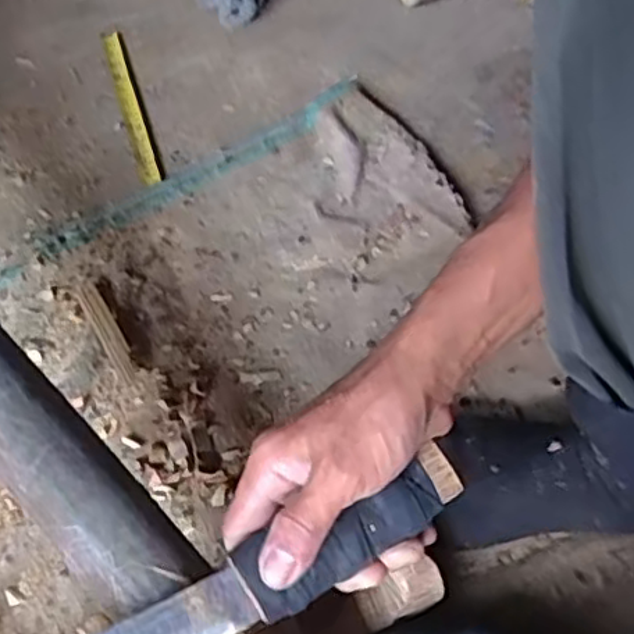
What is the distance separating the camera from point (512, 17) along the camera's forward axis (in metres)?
0.981

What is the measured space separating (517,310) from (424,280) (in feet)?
0.903

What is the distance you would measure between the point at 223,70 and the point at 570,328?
657 mm

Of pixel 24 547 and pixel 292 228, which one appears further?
pixel 292 228

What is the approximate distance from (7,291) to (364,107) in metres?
0.412

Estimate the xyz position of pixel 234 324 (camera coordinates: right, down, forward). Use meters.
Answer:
(-0.072, 0.007, 0.691)

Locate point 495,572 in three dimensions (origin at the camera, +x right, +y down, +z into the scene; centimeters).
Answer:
(12.3, 17.6, 55.9)

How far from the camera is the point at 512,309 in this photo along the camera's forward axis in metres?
0.430

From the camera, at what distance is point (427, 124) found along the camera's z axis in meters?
0.869

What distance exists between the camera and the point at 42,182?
826 millimetres

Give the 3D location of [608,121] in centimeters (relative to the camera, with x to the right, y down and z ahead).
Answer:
(10.3, -6.9, 29.4)

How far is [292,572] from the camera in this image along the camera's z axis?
1.298ft

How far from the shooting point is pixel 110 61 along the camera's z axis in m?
0.954

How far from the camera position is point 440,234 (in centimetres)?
73.8

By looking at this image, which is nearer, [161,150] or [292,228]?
[292,228]

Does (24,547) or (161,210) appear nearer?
(24,547)

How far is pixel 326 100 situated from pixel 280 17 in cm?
20.4

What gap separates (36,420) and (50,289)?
264mm

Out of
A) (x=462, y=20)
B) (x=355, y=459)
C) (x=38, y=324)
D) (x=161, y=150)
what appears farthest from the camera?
(x=462, y=20)

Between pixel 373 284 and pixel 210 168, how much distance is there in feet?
0.738

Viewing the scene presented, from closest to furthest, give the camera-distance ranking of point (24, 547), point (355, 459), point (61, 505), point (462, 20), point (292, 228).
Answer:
point (355, 459), point (61, 505), point (24, 547), point (292, 228), point (462, 20)

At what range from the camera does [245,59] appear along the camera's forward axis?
95.3 cm

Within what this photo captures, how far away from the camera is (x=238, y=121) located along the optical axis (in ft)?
2.915
